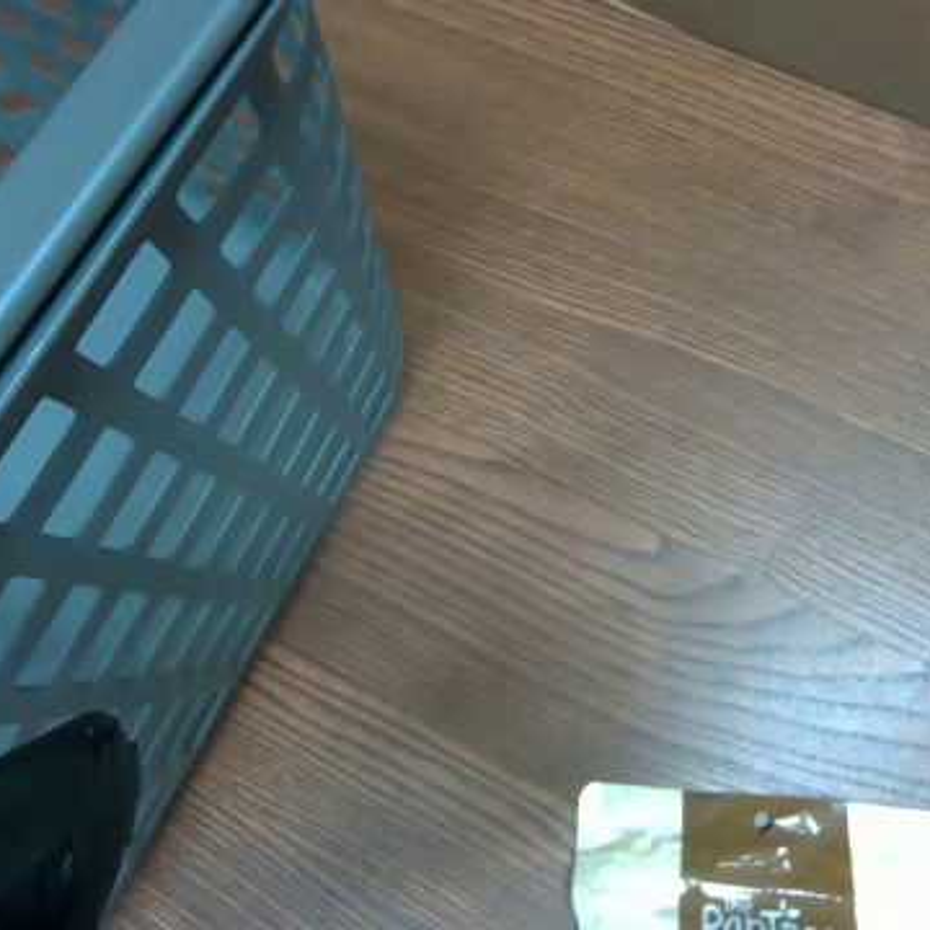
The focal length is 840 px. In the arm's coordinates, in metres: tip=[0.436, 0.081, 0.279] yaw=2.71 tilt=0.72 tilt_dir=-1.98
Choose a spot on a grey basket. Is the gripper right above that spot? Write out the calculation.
Grey basket: pixel (60, 479)
Going straight down, the gripper lands at: (583, 714)
Error right in the picture ≈ -0.103 m
Error up in the picture ≈ 0.048 m
Picture right, in the arm's axes = (cos(yaw), sin(yaw)) = (cos(2.71), sin(2.71)) = (-0.908, 0.418)
Picture up, in the arm's axes = (-sin(yaw), cos(yaw)) = (-0.418, -0.908)
Move = error right · picture right + error up · picture up = -0.103 · (-0.908, 0.418) + 0.048 · (-0.418, -0.908) = (0.073, -0.087) m
Goal = tip + move = (0.436, 0.081) + (0.073, -0.087) = (0.509, -0.006) m
Length of the move = √(0.073² + (-0.087)²) = 0.114 m
Lined up (within 0.02 m)? 0.114 ≥ 0.02, so no
